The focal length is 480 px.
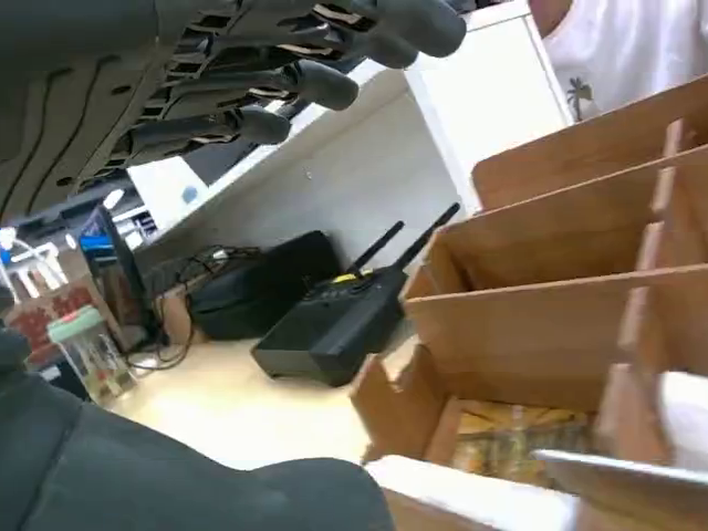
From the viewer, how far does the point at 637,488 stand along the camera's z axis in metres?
0.060

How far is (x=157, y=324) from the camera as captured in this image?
1.133 meters

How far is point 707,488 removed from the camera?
5.2cm

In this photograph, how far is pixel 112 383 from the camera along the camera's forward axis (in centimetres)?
76.9

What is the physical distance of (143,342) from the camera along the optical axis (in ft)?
3.661

